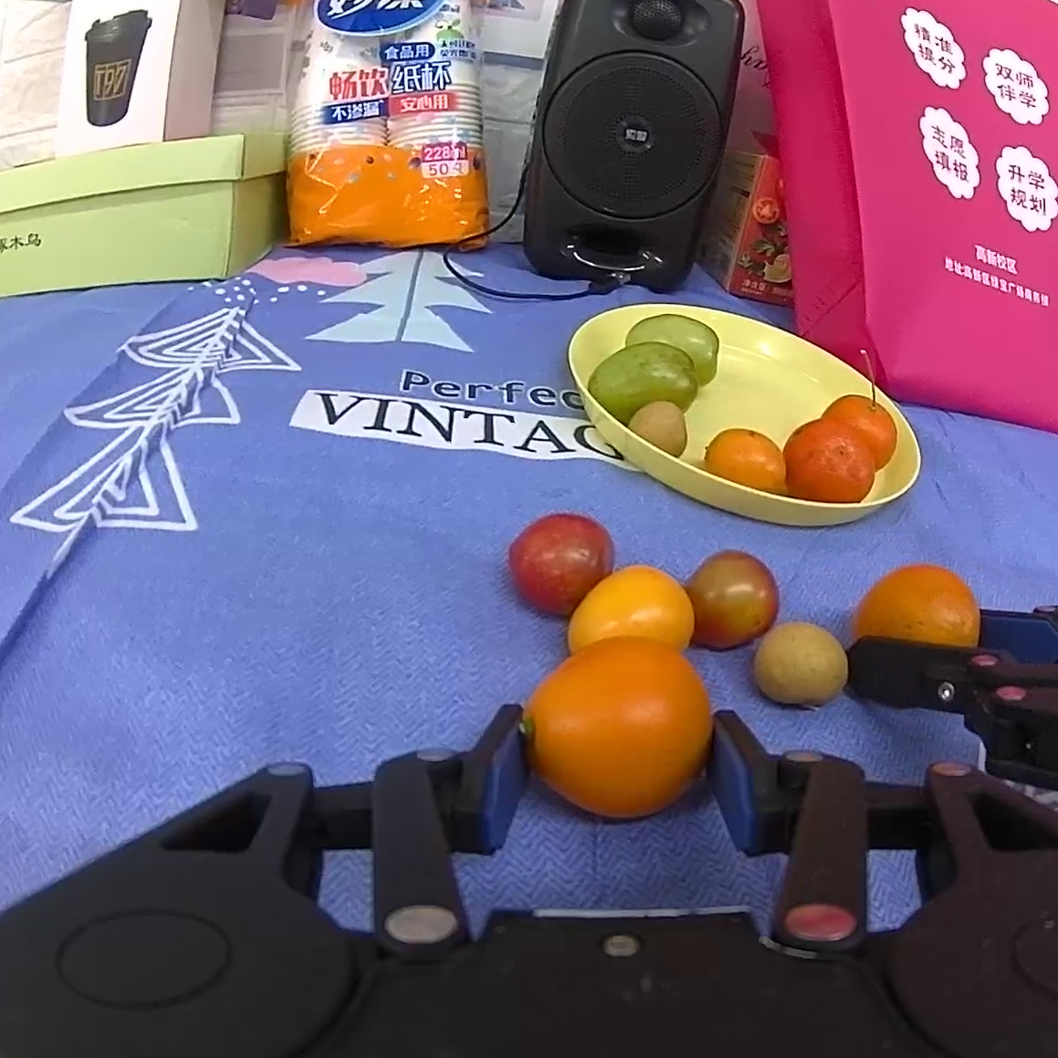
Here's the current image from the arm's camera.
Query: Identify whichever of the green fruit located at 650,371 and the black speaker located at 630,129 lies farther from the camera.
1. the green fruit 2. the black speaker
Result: 2
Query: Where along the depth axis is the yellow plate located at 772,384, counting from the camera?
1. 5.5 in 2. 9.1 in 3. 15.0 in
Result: 3
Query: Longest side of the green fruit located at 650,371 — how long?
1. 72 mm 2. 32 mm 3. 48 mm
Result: 3
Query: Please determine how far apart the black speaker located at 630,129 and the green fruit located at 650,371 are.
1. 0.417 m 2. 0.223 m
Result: 2
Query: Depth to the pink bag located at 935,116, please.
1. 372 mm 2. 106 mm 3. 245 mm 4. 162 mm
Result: 1
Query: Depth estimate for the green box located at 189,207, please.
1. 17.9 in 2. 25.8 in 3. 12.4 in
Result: 3
